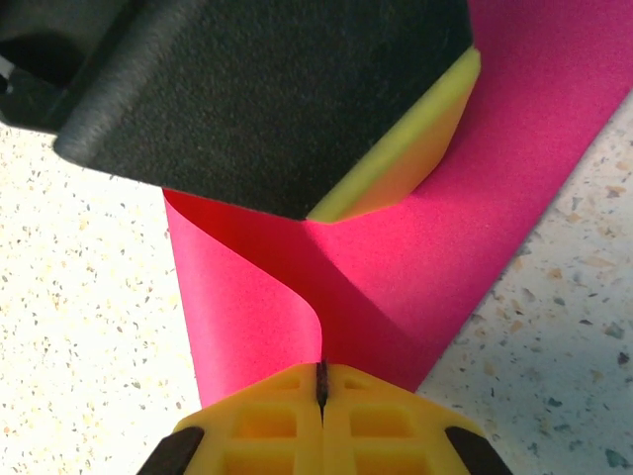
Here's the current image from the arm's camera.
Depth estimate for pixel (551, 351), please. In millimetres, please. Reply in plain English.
The scene depth at pixel (551, 351) is 85 mm.
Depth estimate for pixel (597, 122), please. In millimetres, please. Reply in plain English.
The scene depth at pixel (597, 122) is 81 mm.
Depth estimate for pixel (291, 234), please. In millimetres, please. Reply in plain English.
The scene depth at pixel (291, 234) is 110 mm.
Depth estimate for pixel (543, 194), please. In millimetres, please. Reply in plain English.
The scene depth at pixel (543, 194) is 85 mm.
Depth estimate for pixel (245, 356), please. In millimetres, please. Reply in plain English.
The scene depth at pixel (245, 356) is 111 mm.
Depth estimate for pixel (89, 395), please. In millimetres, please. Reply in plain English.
The scene depth at pixel (89, 395) is 149 mm.
